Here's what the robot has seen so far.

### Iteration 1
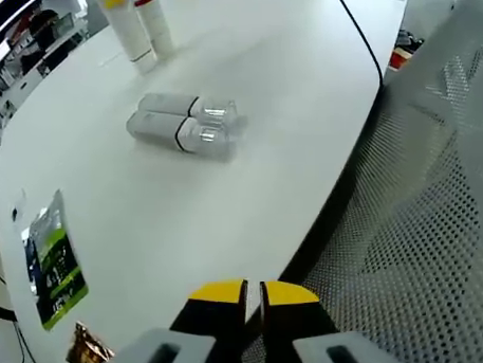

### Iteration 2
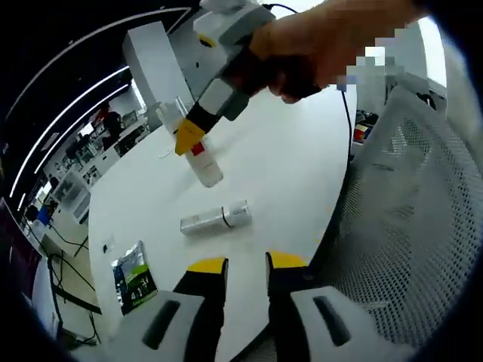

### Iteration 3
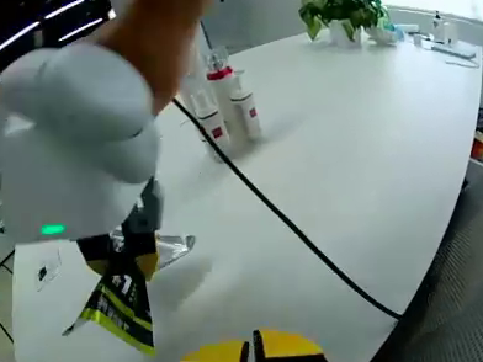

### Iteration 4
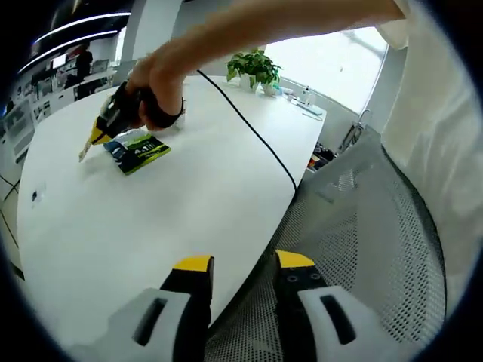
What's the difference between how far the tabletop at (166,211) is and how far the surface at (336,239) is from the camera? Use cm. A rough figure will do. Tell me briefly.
4 cm, approximately.
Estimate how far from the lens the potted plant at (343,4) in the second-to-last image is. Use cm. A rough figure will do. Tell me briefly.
Depth: 80 cm.
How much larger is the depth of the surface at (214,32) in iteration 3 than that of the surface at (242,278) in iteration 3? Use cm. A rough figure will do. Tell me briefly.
296 cm farther.
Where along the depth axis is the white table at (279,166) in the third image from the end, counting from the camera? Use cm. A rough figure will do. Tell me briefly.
Roughly 33 cm from the viewpoint.
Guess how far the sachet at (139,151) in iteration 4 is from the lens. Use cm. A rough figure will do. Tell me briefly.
27 cm.
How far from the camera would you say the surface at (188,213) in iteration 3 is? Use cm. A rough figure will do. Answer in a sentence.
I'd estimate 33 cm.
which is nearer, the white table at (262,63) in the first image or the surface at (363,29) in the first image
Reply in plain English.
The white table at (262,63) in the first image, I think.
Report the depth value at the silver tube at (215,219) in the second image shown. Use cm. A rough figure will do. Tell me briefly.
Maybe 24 cm.
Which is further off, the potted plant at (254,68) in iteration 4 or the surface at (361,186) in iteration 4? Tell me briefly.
Looks like the potted plant at (254,68) in iteration 4.
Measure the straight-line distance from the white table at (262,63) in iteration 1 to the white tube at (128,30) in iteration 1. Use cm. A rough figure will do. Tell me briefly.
Looks like 22 cm.
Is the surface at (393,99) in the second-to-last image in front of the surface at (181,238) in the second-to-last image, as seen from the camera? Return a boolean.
false
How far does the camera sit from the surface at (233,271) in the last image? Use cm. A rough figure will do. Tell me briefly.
Roughly 17 cm from the viewpoint.
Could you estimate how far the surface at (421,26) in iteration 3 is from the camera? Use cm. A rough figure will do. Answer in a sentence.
The camera is 147 cm from the surface at (421,26) in iteration 3.
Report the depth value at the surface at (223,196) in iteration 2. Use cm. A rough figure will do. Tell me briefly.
Estimated at 31 cm.
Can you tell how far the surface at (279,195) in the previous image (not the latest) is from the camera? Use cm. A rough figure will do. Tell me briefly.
32 cm, roughly.
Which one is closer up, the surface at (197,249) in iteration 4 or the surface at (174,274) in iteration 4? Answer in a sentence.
That would be the surface at (174,274) in iteration 4.
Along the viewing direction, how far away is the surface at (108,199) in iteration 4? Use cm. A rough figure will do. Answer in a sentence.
The depth is 18 cm.
